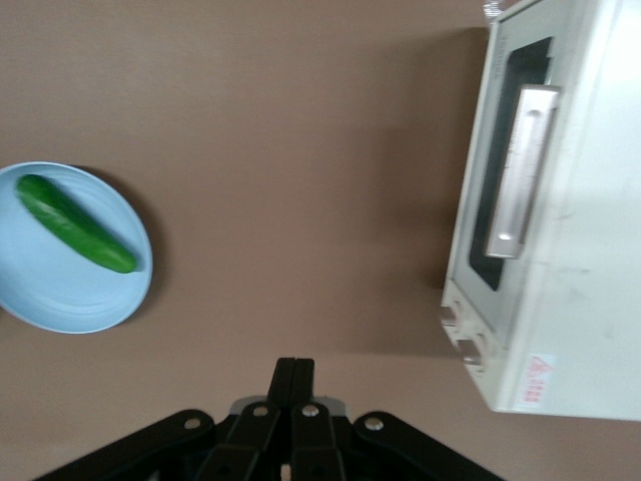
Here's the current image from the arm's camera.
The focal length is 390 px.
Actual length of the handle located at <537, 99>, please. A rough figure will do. Approximately 13 cm
